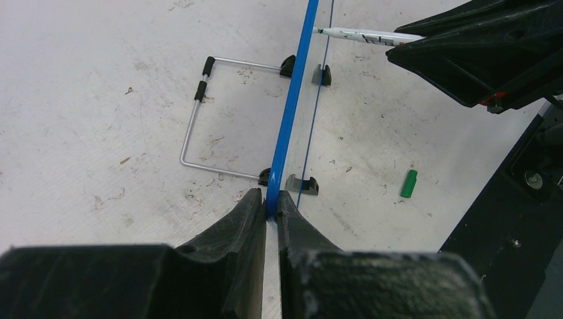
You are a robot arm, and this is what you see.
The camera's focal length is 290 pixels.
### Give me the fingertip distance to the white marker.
165mm

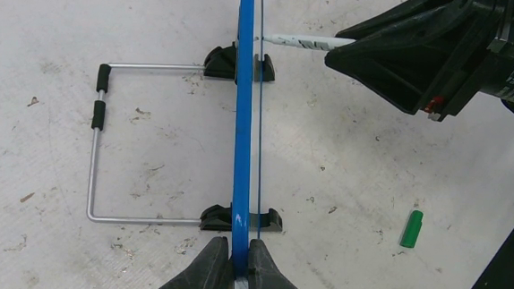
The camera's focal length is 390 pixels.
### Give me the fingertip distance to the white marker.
222mm

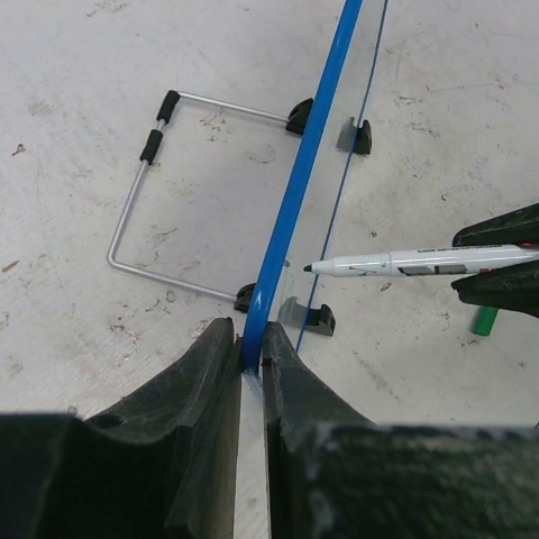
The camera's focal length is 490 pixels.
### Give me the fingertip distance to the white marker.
83mm

